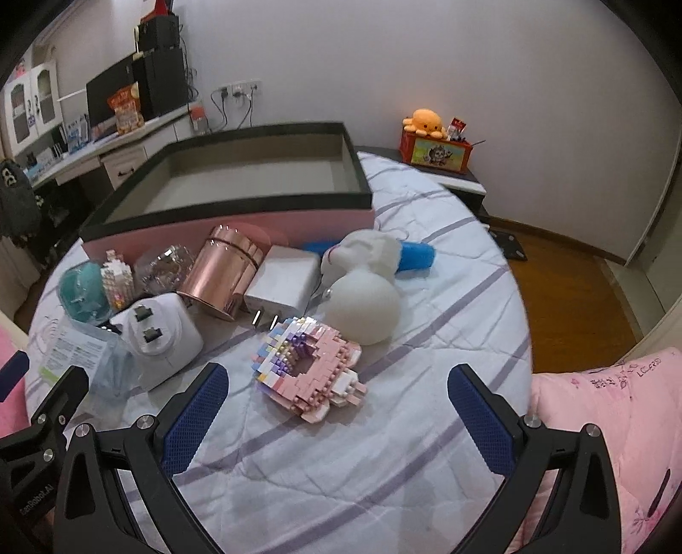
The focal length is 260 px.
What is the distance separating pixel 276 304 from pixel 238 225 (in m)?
0.072

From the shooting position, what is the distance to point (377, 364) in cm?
15.4

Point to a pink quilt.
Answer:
(605, 426)

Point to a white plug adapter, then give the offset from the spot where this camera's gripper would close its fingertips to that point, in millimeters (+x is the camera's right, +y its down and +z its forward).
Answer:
(157,336), offset (-94, -14, -16)

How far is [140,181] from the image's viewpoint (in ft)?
0.831

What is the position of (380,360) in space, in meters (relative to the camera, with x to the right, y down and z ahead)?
(0.027, 0.042, 0.156)

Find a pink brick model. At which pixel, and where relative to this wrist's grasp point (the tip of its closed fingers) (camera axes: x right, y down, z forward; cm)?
(310, 370), offset (-1.4, 0.3, 0.1)

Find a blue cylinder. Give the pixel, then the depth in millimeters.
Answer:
[415, 255], 196 millimeters

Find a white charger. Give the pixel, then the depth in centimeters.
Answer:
[283,283], 17.1 centimeters

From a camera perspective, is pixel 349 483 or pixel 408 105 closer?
pixel 349 483

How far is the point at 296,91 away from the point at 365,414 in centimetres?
143.1

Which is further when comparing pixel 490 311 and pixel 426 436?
pixel 490 311

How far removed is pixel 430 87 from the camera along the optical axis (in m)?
0.961

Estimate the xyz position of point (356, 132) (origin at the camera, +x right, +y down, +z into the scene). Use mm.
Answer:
(104, -847, 1203)

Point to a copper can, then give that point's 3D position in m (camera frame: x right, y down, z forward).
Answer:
[224, 270], at (-0.072, -0.014, 0.157)

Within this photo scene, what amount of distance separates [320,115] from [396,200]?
1197 millimetres

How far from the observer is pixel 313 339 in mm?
141

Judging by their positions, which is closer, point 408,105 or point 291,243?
point 291,243

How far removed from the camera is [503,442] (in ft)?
0.195

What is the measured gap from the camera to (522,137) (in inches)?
41.14

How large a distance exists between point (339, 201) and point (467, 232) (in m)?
0.151

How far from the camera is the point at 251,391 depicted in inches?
5.54

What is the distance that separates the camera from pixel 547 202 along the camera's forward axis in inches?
51.73
